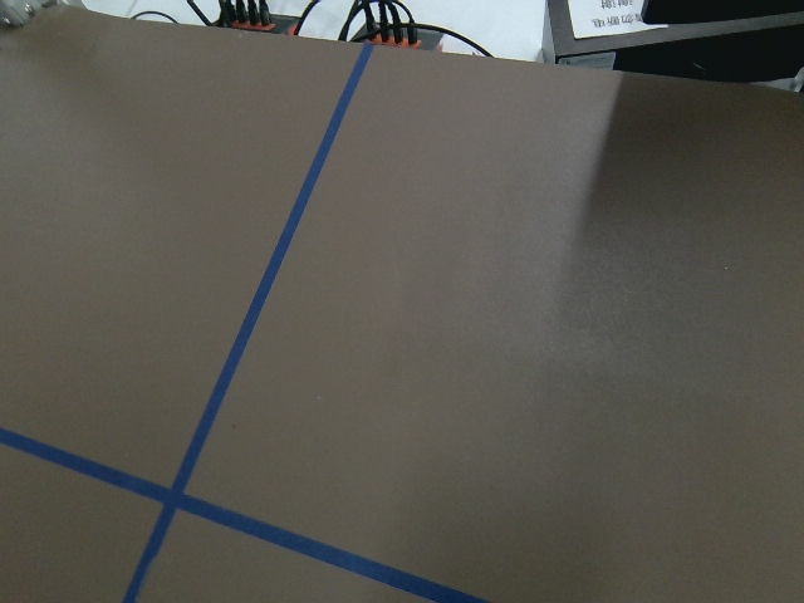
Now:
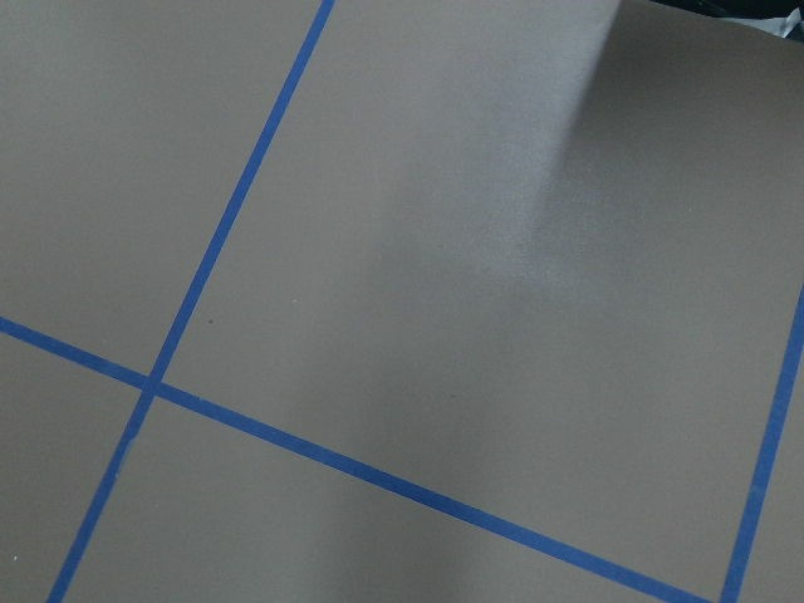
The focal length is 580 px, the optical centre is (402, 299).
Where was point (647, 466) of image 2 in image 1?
[725, 559]
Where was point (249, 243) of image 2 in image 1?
[271, 342]
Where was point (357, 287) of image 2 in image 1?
[381, 377]
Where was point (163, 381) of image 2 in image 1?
[186, 492]
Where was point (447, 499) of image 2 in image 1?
out of view
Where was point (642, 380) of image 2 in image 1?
[703, 456]
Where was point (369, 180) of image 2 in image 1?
[388, 269]
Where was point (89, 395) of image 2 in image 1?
[111, 512]
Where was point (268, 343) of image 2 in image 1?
[292, 444]
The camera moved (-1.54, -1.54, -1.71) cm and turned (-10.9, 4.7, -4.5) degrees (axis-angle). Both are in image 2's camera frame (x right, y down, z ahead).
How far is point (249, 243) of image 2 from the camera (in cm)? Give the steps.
Match in image 1: (271, 342)
Lens distortion: small
With the camera's turn undone = (271, 342) rotated by (10.9, -4.7, 4.5) degrees = (220, 218)
Shift in x = 220 - 249 = -29 px
Pixels from centre = 220 - 402 = -182 px
Depth = (focal length * move right - pixels from centre * move ahead) / shift = (580 * (-1.54) - (-182) * (-1.71)) / (-29) = (-893.2 - 311.22) / (-29) = -1204.42 / (-29) = 41.5 cm
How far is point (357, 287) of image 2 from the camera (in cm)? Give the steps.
Match in image 1: (381, 377)
Lens distortion: small
With the camera's turn undone = (381, 377) rotated by (10.9, -4.7, 4.5) degrees = (332, 263)
Shift in x = 332 - 357 = -25 px
Pixels from centre = 332 - 402 = -70 px
Depth = (focal length * move right - pixels from centre * move ahead) / shift = (580 * (-1.54) - (-70) * (-1.71)) / (-25) = (-893.2 - 119.7) / (-25) = -1012.9 / (-25) = 40.5 cm
